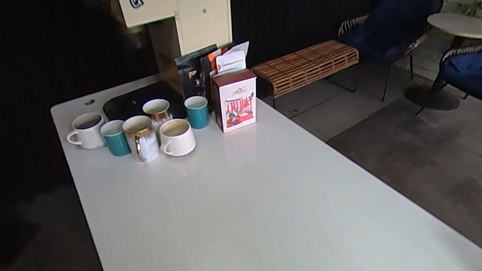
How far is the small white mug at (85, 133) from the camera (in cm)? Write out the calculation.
Edges: (66, 138), (103, 139)
Real size ~ 10.3 cm
Apparent size = sqrt((103 - 66)**2 + (139 - 138)**2) = 37 px
Focal length ~ 280 px
Depth = focal length * real size / apparent size = 280 * 10.3 / 37 = 77.9 cm
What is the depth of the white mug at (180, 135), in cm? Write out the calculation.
Edges: (177, 118), (177, 156)
Real size ~ 10.2 cm
Apparent size = 156 - 118 = 38 px
Depth = focal length * real size / apparent size = 280 * 10.2 / 38 = 75.2 cm
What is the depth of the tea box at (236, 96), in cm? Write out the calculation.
Edges: (234, 71), (233, 130)
Real size ~ 17.0 cm
Apparent size = sqrt((234 - 233)**2 + (130 - 71)**2) = 59 px
Depth = focal length * real size / apparent size = 280 * 17.0 / 59 = 80.7 cm
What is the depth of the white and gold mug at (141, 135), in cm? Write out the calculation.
Edges: (134, 116), (148, 161)
Real size ~ 12.4 cm
Apparent size = sqrt((148 - 134)**2 + (161 - 116)**2) = 47 px
Depth = focal length * real size / apparent size = 280 * 12.4 / 47 = 73.9 cm
